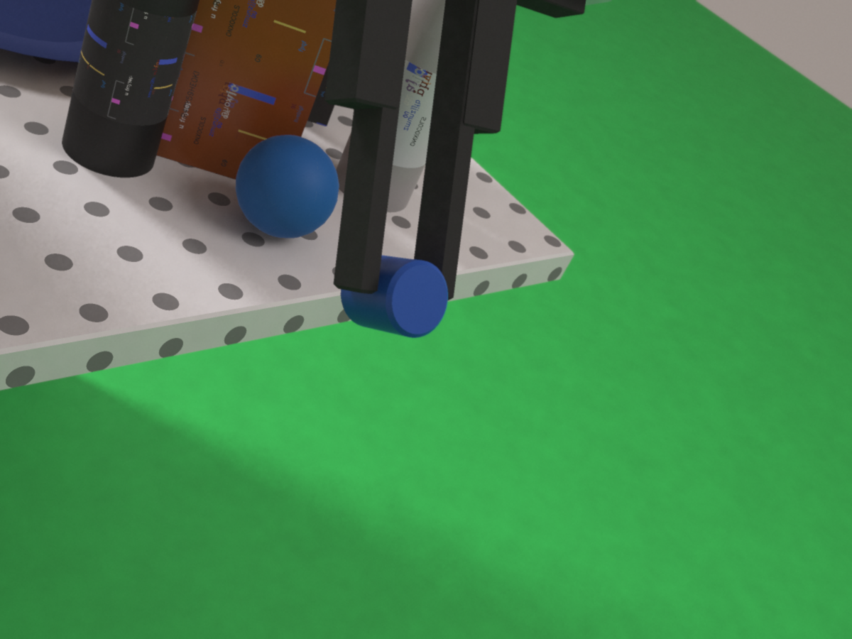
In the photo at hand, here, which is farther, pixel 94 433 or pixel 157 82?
pixel 94 433

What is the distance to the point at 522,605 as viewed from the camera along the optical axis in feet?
5.286

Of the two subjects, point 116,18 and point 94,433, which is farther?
point 94,433

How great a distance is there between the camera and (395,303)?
332 mm

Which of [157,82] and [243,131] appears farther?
[243,131]

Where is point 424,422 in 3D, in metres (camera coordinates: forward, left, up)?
(1.862, 0.003, -0.185)

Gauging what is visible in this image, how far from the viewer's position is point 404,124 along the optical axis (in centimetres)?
72.1

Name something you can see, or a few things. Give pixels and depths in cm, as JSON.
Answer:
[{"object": "cylinder", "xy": [401, 299], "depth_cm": 33.3}]

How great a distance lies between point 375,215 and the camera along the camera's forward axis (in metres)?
0.331

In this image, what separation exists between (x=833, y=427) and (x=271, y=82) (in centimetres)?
208.1

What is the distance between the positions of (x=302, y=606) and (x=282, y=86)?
3.126 ft

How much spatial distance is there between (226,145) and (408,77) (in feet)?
0.433

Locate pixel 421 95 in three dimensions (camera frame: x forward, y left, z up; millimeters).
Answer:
(708, 3, 153)

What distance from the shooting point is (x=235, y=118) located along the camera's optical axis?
0.691 meters

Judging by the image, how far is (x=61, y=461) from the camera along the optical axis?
148.1 centimetres

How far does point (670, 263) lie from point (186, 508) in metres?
1.671

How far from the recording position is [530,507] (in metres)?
1.796

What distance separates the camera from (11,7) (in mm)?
777
